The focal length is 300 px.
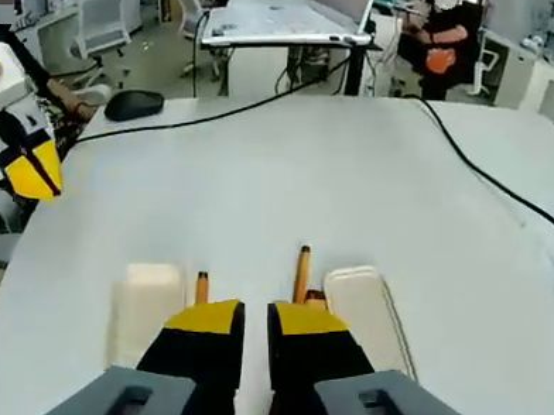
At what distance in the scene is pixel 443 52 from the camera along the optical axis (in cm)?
137.9

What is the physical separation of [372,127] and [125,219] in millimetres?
360

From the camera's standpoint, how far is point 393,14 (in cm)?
143.5

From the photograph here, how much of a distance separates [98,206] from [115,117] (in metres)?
0.19

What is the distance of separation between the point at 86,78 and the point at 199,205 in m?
2.88

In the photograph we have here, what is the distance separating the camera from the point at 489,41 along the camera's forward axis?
2222mm

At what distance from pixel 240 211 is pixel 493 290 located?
267 mm

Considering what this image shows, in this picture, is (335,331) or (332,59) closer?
(335,331)

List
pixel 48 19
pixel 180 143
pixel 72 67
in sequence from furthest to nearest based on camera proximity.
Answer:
1. pixel 72 67
2. pixel 48 19
3. pixel 180 143

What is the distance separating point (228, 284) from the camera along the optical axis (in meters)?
0.23

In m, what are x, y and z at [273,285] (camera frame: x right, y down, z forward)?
(-0.002, 0.062, 0.231)

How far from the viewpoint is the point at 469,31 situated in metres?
1.47

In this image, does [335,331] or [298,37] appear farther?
[298,37]

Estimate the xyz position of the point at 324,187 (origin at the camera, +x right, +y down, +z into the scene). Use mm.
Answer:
(51, -22, 321)

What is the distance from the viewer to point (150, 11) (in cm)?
423.5

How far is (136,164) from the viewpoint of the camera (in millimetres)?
326

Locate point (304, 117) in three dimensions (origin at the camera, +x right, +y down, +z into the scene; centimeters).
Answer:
(4.2, -13.3, 42.9)

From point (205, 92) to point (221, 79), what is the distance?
10.15 inches

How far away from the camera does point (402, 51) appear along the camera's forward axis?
1806 mm

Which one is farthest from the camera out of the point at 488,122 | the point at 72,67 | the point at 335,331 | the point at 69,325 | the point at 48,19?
the point at 72,67

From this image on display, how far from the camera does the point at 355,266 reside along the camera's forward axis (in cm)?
24.9

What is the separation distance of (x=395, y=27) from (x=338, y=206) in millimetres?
1688

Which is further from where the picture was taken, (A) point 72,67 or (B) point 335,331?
(A) point 72,67
